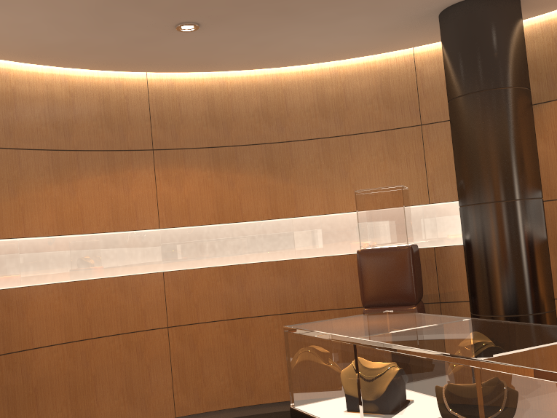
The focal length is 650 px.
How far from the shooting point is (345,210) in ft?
20.6

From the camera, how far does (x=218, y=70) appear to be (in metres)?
6.15

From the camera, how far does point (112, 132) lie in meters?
5.87

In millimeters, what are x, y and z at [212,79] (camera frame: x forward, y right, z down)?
(6282, -647, -1267)

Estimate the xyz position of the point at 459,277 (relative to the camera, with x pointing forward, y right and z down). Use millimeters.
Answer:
(5967, 1649, 630)

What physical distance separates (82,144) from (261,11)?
2087 mm

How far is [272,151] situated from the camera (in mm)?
6322

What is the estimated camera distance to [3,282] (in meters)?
5.12

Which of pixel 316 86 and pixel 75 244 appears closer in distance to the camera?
pixel 75 244

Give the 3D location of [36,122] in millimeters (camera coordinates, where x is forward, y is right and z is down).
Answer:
(5465, -2072, -740)

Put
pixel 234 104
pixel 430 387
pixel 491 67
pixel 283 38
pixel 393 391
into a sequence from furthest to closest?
pixel 234 104 → pixel 283 38 → pixel 491 67 → pixel 393 391 → pixel 430 387

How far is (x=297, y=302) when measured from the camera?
625 centimetres

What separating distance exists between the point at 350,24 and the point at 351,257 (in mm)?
2204

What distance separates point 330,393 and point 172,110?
407cm

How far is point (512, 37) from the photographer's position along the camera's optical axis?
193 inches

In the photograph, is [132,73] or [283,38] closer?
[283,38]

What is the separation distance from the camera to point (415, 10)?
5054 millimetres

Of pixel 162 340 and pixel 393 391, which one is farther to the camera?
pixel 162 340

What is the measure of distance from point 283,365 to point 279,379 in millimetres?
144

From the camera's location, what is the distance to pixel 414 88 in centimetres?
615

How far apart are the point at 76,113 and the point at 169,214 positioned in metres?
1.24

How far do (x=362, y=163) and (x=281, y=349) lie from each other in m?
1.95

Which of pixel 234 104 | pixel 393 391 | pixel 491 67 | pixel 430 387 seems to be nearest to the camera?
pixel 430 387
